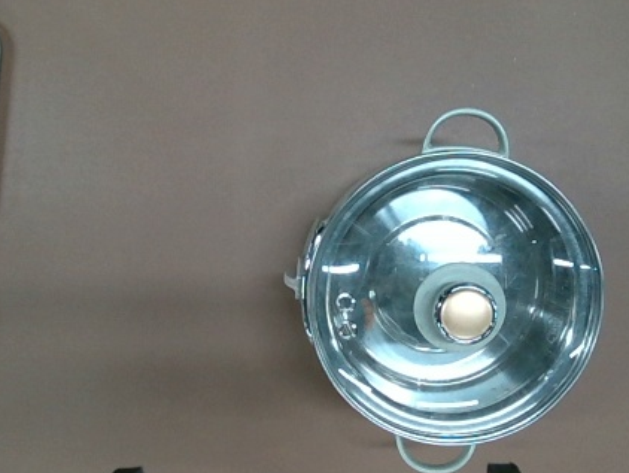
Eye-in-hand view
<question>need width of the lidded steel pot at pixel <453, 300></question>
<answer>25.0 centimetres</answer>
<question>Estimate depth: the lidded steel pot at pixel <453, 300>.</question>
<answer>Maybe 42.9 centimetres.</answer>
